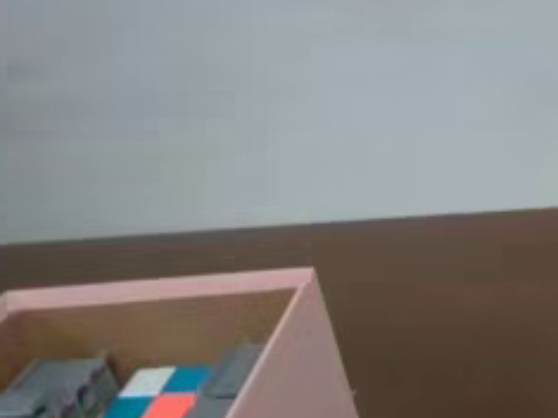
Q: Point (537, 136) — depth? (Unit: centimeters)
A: Estimated at 60.5 cm.
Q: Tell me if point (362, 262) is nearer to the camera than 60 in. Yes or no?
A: yes
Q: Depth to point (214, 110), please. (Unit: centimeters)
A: 70.7 cm.
